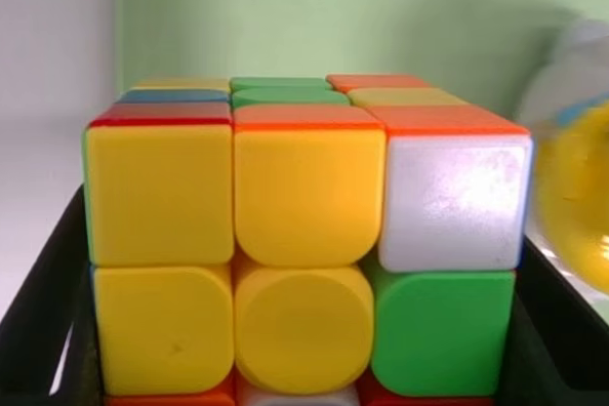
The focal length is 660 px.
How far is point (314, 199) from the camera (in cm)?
9.5
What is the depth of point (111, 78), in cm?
22.5
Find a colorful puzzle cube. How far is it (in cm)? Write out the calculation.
Position in the image: (303, 312)
Edges: (234, 330), (373, 330)
Span in pixels = 373 - 234 = 139 px
Real span ≈ 2.1 cm
Distance = focal length × real span / span in pixels = 660 × 2.1 / 139 = 10.0 cm
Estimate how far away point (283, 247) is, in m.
0.097
